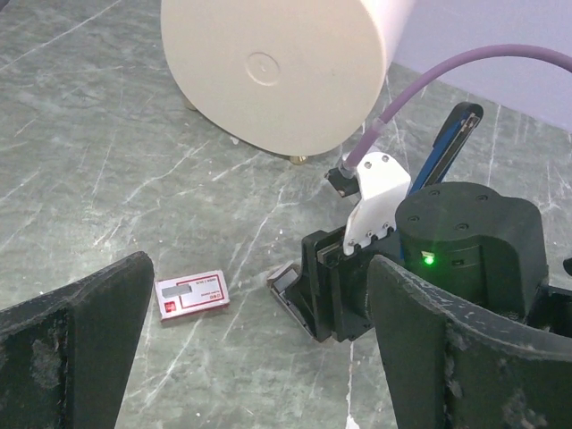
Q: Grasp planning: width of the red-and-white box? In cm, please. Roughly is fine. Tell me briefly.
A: About 4 centimeters across.
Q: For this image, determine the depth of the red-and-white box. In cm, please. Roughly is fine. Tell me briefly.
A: I'd estimate 38 centimeters.
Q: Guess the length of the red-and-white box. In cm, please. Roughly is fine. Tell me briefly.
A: It's about 7 centimeters long.
